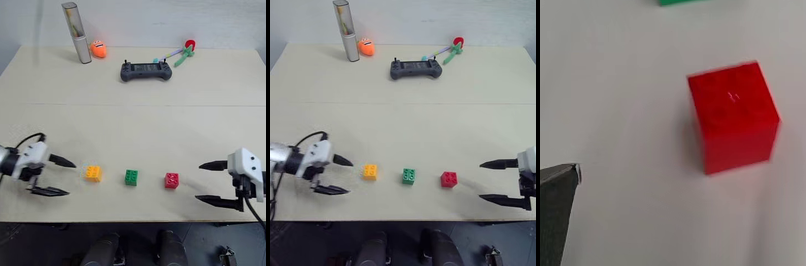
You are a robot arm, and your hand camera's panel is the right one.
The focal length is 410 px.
The span of the red cube @ x=733, y=115 from edge to edge is 3.0 cm.
Measured along its longest side, the red cube @ x=733, y=115 is about 4.2 cm.
